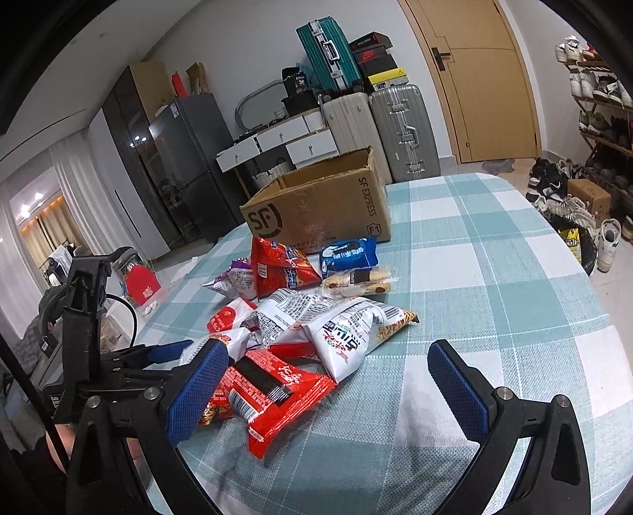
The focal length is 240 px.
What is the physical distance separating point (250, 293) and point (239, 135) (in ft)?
8.803

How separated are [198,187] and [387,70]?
7.121 feet

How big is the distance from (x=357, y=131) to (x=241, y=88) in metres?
1.546

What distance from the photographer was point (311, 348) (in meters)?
0.205

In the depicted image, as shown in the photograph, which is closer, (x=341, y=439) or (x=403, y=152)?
(x=341, y=439)

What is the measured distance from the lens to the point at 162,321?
0.423m

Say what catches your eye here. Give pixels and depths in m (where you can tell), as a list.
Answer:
- fridge [190, 166]: 2.112 m
- red packet [273, 392]: 0.150 m
- blue cookie pack [348, 254]: 0.312 m
- clear wafer pack [360, 281]
- shoe rack [601, 103]
- table [495, 277]: 0.226 m

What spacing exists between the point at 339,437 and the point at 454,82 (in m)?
2.517

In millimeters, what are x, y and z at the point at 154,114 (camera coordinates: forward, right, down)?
(1850, -2057, -1903)

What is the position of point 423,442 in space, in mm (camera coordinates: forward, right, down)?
(135, 69, 121)

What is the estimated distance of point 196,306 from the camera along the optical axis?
41.7 cm

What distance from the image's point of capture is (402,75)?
1.275 meters

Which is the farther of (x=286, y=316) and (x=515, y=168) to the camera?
(x=515, y=168)

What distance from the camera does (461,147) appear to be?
182.7 cm

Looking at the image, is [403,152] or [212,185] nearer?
[403,152]

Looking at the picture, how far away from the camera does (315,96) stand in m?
1.532

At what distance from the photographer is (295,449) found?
6.38 inches

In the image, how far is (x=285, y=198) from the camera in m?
0.345
